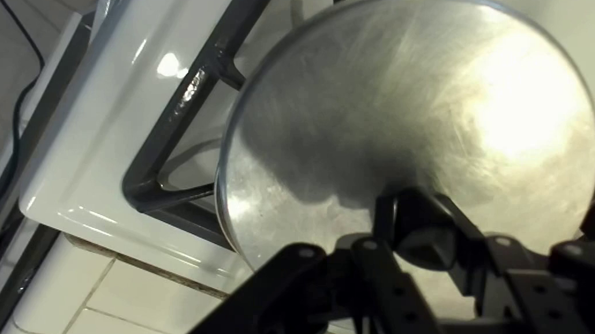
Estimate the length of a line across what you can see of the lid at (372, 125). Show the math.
Actual span ≈ 14.1 cm
Endpoints: (226, 133), (593, 113)
Span in the image = √((593 − 226)² + (133 − 113)²) = 368 px
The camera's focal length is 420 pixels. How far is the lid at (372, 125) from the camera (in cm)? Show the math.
Depth = focal length × actual span ÷ span in the image = 420 × 14.1 ÷ 368 = 16.1 cm
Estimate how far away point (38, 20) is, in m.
1.076
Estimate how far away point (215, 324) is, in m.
0.094
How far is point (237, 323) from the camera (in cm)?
9.4
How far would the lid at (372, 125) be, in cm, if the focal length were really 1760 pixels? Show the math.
Depth = focal length × actual span ÷ span in the image = 1760 × 14.1 ÷ 368 = 67.4 cm
